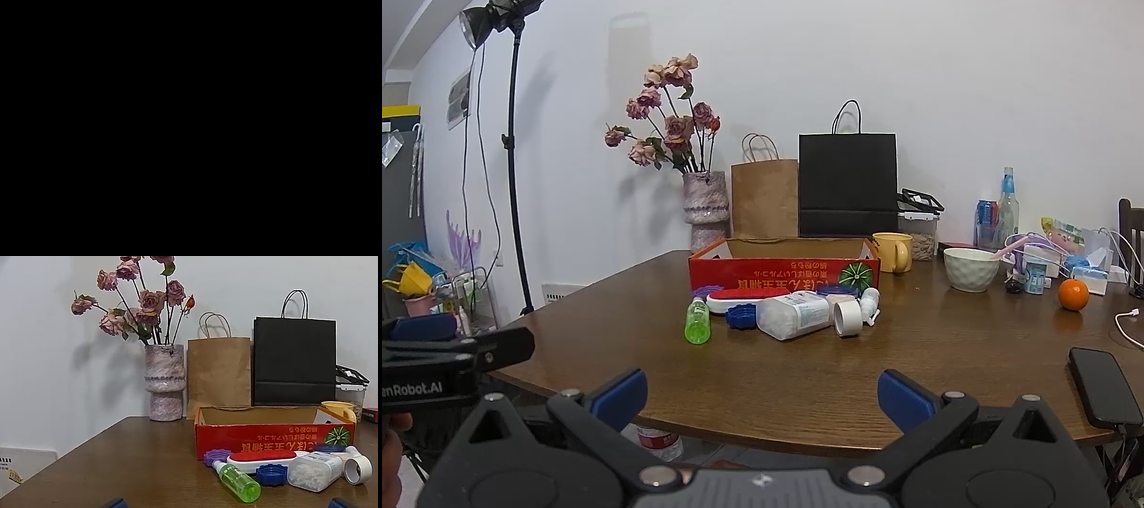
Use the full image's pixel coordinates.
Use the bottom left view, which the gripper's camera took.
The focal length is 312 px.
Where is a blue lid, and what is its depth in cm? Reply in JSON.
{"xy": [272, 475], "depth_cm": 48.1}
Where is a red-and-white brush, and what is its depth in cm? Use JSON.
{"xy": [260, 458], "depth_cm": 52.9}
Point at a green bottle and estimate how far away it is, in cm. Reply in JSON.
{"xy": [237, 482], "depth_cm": 44.4}
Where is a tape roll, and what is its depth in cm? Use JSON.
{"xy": [358, 471], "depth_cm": 47.7}
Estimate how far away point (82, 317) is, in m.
1.020
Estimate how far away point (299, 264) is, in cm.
95.7
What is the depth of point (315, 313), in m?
0.992
